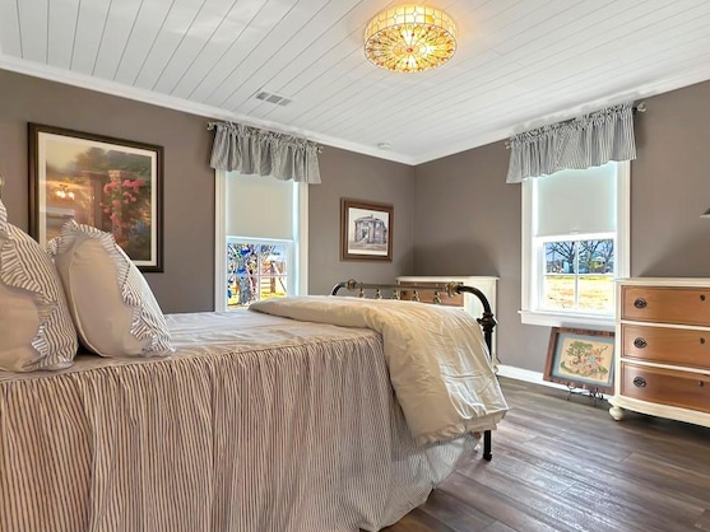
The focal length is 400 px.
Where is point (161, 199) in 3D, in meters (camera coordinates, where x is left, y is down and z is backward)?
(1.64, -0.56, -3.43)

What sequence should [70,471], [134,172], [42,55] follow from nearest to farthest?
[70,471] < [42,55] < [134,172]

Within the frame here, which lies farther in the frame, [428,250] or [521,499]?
[428,250]

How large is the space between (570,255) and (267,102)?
121 inches

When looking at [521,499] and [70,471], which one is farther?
[521,499]

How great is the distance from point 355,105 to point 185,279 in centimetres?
214

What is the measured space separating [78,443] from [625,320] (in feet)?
10.7

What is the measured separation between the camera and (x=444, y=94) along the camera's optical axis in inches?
130

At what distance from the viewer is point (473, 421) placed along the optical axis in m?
1.72

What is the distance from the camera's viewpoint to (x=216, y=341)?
1508 millimetres

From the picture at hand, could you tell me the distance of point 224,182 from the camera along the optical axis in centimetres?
376

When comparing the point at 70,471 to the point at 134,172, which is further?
the point at 134,172

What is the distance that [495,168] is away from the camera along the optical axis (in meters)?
4.24

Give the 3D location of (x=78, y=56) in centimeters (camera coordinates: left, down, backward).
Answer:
(187, -142, -277)

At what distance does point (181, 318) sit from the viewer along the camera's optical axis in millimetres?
2368

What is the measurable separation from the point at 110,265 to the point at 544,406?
3238 millimetres

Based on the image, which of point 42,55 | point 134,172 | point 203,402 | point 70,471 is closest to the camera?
point 70,471

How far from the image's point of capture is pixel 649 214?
3.12 m

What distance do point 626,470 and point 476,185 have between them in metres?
3.06

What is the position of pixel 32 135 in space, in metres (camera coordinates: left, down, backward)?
(2.30, -0.93, -2.92)

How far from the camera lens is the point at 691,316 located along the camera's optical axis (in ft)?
8.35

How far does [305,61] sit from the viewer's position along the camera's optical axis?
282cm

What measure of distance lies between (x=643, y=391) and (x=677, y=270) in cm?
96
